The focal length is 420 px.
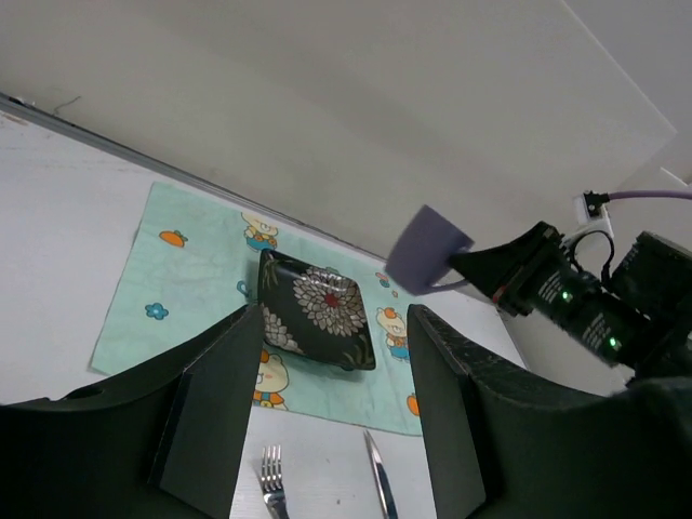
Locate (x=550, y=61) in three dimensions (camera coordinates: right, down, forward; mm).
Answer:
(346, -351, 718)

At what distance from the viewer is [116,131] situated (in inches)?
26.57

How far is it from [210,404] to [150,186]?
0.65 meters

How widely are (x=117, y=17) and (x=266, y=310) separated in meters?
0.45

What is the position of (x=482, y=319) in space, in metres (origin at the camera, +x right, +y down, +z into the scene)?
(0.320, 0.129, 1.012)

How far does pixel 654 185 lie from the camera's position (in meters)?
0.90

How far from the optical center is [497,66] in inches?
27.90

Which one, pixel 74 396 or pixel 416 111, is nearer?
pixel 74 396

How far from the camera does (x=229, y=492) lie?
0.11 m

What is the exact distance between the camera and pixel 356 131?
2.450 ft

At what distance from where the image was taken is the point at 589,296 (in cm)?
40.1

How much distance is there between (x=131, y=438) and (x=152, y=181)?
68.9 centimetres

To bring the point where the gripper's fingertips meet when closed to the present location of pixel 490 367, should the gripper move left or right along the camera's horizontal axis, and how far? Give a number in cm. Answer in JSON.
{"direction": "right", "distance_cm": 3.5}

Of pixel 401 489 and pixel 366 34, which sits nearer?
pixel 401 489

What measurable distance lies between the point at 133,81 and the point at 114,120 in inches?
2.94

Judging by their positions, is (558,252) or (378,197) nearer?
(558,252)

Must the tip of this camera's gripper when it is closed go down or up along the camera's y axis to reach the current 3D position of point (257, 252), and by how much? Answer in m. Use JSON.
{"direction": "up", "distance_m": 0.038}

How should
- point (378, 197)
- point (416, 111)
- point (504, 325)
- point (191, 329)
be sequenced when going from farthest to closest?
1. point (504, 325)
2. point (378, 197)
3. point (416, 111)
4. point (191, 329)

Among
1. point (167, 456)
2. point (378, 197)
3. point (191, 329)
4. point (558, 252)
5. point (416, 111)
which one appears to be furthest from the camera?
point (378, 197)

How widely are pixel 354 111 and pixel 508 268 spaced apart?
40.7cm

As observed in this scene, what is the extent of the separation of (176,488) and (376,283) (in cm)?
76.7

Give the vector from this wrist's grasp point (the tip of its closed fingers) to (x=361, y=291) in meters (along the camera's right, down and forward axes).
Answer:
(0.029, 0.032, 0.639)

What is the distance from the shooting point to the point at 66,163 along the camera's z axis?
0.59m

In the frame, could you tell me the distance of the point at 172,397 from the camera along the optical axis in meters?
0.07

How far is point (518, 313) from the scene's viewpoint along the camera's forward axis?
46.7 cm

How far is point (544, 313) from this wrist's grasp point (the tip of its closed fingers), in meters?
0.36

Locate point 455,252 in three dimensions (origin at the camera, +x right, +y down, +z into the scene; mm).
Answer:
(132, -16, 522)
